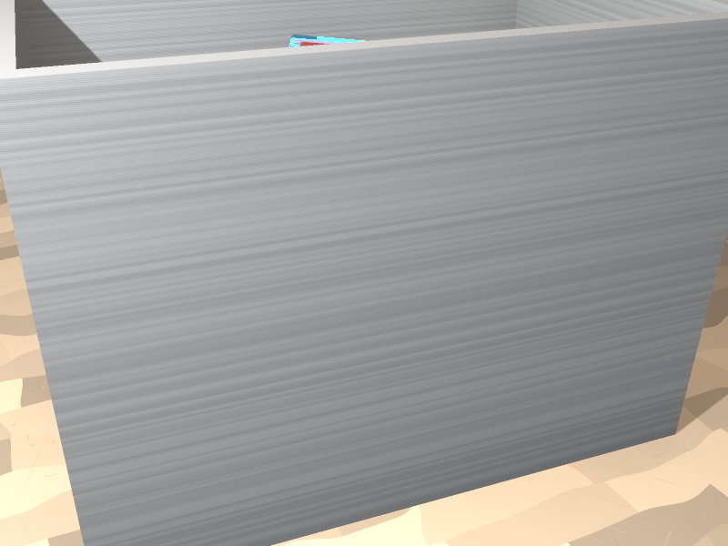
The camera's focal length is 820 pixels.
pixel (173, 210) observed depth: 28 cm
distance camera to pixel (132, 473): 32 cm
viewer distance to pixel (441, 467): 39 cm
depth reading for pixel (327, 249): 31 cm
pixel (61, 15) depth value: 41 cm
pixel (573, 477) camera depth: 41 cm
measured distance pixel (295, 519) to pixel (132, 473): 8 cm
